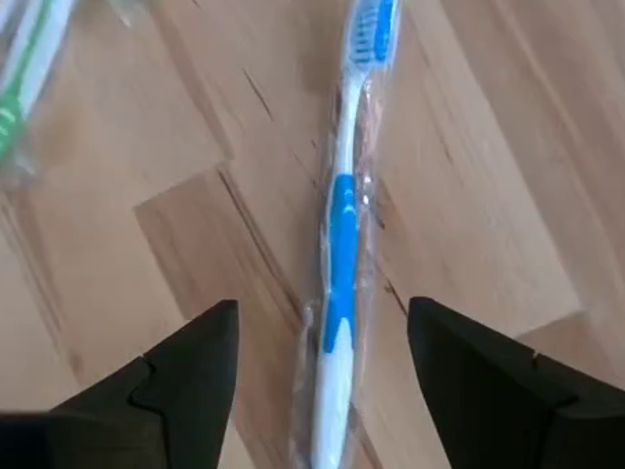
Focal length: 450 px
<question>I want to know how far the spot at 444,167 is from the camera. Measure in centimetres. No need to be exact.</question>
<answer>15 cm, roughly.</answer>
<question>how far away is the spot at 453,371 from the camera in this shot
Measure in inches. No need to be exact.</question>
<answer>Depth: 3 in.</answer>
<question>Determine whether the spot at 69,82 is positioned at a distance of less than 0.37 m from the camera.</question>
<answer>yes</answer>
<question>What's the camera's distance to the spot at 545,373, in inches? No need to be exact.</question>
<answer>3 in or so.</answer>
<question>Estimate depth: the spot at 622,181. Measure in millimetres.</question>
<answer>151 mm or so.</answer>
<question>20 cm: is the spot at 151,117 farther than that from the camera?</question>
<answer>no</answer>
